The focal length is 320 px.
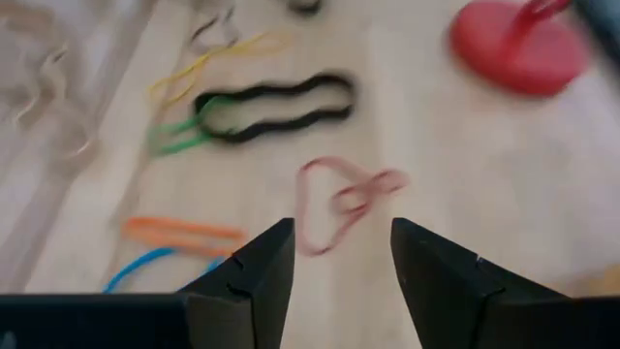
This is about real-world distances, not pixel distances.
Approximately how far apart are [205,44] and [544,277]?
1.177 feet

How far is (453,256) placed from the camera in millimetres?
75

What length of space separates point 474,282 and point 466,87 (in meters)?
0.316

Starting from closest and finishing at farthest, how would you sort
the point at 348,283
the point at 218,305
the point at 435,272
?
the point at 218,305, the point at 435,272, the point at 348,283

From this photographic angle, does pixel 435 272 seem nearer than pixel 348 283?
Yes

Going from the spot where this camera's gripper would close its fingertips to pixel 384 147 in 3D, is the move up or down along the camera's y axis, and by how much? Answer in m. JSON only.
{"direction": "up", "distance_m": 0.044}

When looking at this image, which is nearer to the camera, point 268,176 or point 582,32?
point 268,176

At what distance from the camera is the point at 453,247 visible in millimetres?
81

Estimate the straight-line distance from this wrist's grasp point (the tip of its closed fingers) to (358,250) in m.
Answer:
0.122

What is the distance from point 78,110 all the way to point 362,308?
27.2 centimetres

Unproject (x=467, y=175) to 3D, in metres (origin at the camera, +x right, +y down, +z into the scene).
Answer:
(0.134, -0.001, 0.269)

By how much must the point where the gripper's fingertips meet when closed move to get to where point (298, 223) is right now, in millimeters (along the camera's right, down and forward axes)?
(-20, 16, 121)

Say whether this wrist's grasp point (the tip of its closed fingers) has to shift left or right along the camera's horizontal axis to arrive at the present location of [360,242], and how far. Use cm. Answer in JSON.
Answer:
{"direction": "right", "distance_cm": 2.5}

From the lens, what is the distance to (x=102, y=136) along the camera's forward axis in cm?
24.7

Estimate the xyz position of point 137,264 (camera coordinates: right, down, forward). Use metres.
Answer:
(-0.113, 0.056, 0.201)

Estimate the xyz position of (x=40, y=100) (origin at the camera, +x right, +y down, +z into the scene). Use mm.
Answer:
(-225, -63, 257)

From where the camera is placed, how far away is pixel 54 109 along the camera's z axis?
25.4 centimetres

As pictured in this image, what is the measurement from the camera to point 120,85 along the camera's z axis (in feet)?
0.902

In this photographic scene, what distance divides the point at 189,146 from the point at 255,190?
0.218ft

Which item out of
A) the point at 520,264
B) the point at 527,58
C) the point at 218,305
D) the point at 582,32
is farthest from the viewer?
the point at 582,32

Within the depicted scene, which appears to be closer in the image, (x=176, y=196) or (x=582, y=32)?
(x=176, y=196)

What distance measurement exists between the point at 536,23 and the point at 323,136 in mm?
286

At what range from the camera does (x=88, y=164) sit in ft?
0.767

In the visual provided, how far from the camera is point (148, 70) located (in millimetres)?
288

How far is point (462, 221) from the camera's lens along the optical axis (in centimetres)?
24.6

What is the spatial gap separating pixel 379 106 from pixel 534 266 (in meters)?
0.182

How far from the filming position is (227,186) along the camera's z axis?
0.238m
